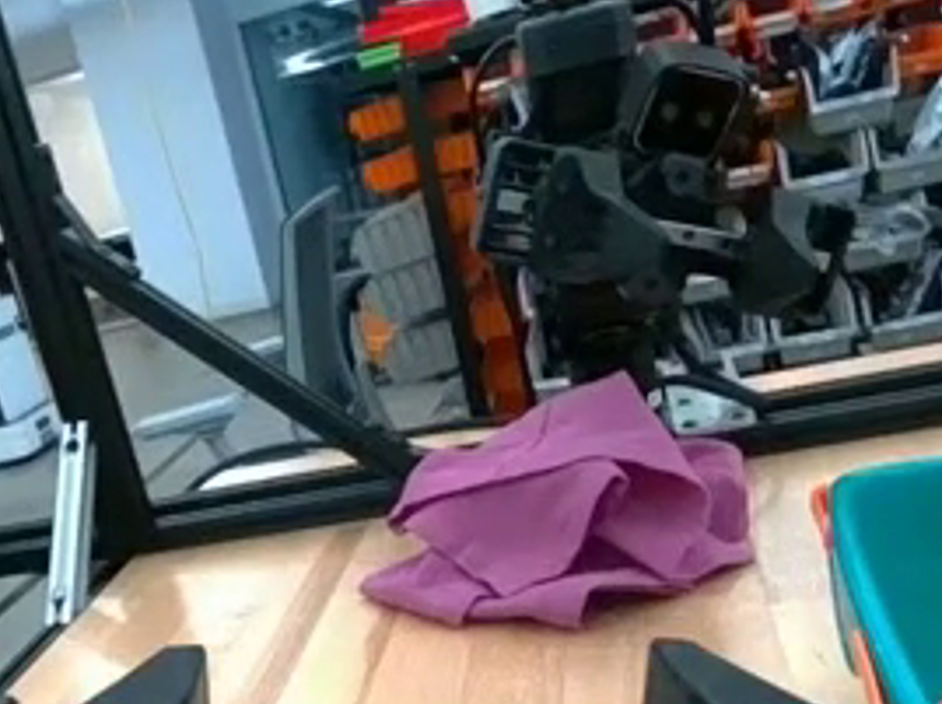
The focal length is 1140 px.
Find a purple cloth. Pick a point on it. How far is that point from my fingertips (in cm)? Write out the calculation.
Where the fingertips would meet: at (421, 692), depth: about 10.9 cm
Purple cloth: at (593, 509), depth: about 56.1 cm
Ahead = object depth - fingertip depth = 56.1 - 10.9 = 45.2 cm
Right of the fingertips: about 12.9 cm
Down from the fingertips: about -1.3 cm
Total distance = sqrt(ahead^2 + right^2 + down^2) = sqrt(45.2^2 + 12.9^2 + (-1.3)^2) = 47.0 cm
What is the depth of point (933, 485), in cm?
40.1
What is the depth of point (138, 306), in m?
0.771
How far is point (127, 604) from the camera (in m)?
0.746
